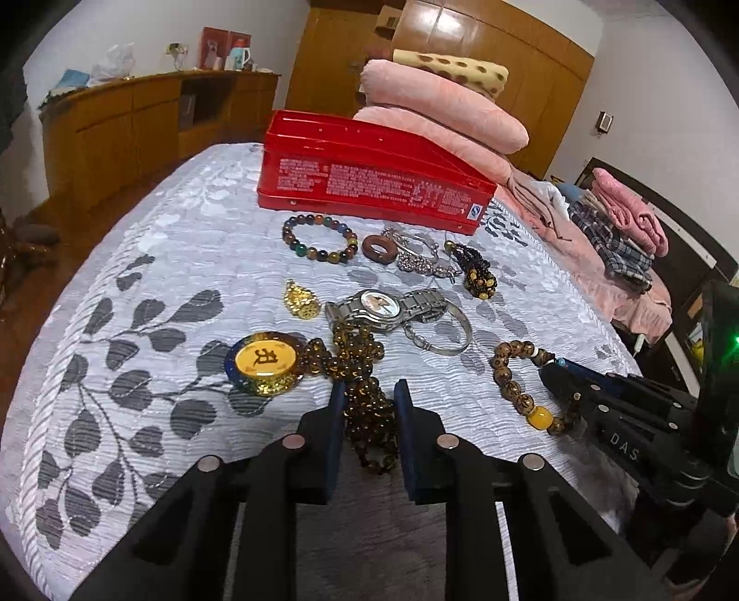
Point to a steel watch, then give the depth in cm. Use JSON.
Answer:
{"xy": [384, 305], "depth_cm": 16.6}

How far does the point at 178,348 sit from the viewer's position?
4.59 inches

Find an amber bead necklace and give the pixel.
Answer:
[356, 356]

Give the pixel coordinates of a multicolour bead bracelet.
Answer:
[319,241]

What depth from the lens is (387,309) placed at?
16.4cm

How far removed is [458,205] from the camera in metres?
0.28

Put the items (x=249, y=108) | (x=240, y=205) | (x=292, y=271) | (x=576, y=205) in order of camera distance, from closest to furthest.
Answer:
1. (x=292, y=271)
2. (x=240, y=205)
3. (x=576, y=205)
4. (x=249, y=108)

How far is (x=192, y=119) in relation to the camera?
4.145 feet

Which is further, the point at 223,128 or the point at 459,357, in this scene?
the point at 223,128

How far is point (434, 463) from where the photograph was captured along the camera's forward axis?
70 mm

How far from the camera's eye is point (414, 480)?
0.214 feet

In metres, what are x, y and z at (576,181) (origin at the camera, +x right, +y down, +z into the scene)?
(2.073, -1.335, 2.050)

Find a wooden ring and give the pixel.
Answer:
[379, 248]

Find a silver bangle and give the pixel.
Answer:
[439,333]

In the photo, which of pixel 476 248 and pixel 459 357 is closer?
pixel 459 357

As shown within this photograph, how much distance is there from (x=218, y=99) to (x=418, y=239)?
2.29m

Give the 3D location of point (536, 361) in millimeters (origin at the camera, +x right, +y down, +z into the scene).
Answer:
(121, 34, 180)

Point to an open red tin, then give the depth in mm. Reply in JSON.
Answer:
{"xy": [370, 180], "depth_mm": 235}

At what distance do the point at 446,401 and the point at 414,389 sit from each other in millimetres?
19

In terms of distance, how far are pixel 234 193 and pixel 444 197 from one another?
210mm

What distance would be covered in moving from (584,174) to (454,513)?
124.51 inches

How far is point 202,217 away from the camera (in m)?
0.20

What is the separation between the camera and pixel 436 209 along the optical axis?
0.895ft
